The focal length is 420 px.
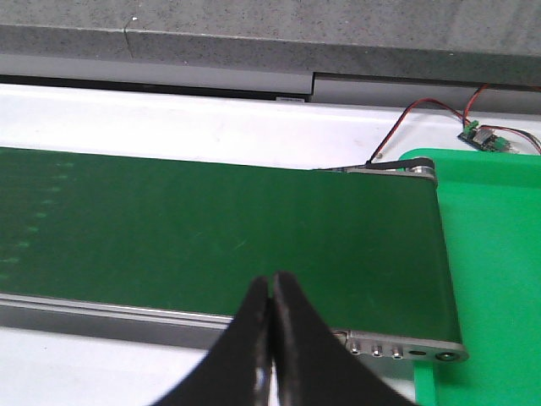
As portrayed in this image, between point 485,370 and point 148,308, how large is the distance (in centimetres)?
26.2

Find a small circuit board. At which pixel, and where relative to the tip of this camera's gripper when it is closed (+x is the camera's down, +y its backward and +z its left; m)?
(482, 135), offset (-0.099, -0.374, -0.248)

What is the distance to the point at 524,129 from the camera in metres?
0.511

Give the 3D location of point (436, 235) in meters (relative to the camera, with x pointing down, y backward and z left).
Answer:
(0.034, -0.335, -0.135)

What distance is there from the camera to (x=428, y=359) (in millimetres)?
290

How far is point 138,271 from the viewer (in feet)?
1.045

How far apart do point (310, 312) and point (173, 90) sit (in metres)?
0.529

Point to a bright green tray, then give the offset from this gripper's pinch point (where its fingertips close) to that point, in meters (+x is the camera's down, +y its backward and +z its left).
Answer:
(499,254), offset (0.025, -0.278, -0.214)

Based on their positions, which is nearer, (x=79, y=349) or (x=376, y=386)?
(x=376, y=386)

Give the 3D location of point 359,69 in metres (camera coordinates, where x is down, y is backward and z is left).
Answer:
(-0.145, -0.490, -0.108)

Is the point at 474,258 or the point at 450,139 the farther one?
the point at 450,139

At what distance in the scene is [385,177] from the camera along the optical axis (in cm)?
37.4

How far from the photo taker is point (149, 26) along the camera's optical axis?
0.499 metres

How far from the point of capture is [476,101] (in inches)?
20.79

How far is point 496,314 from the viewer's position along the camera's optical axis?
355 mm

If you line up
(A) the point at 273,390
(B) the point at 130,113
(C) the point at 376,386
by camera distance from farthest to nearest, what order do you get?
(B) the point at 130,113 → (A) the point at 273,390 → (C) the point at 376,386

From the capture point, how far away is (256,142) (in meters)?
0.504

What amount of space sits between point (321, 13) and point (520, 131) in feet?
0.889

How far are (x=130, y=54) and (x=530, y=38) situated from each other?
0.465m

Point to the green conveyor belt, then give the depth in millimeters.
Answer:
(211,220), 348 millimeters
